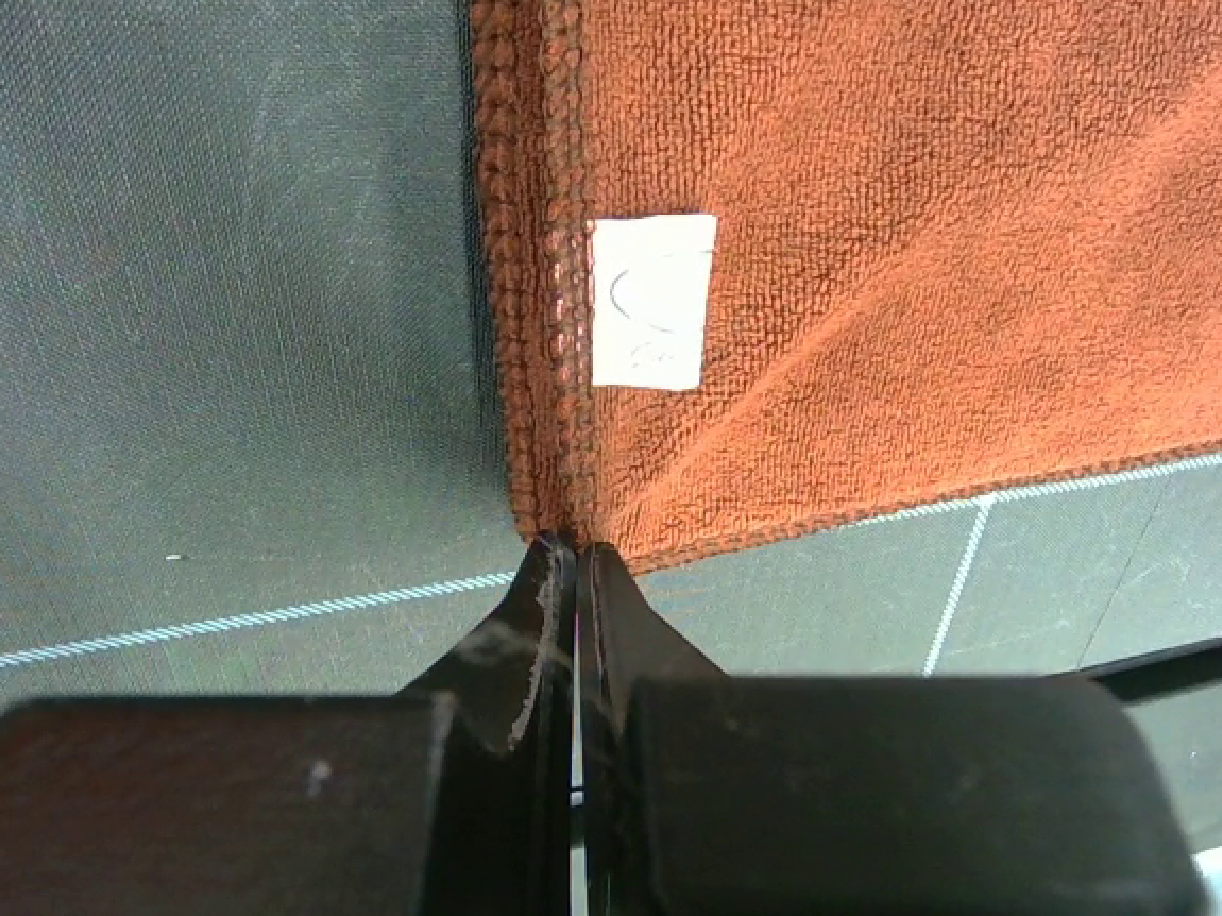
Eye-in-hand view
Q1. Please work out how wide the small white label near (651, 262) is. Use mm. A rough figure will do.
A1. 18

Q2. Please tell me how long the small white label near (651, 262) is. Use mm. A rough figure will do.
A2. 28

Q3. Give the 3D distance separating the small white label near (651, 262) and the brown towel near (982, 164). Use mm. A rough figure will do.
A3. 58

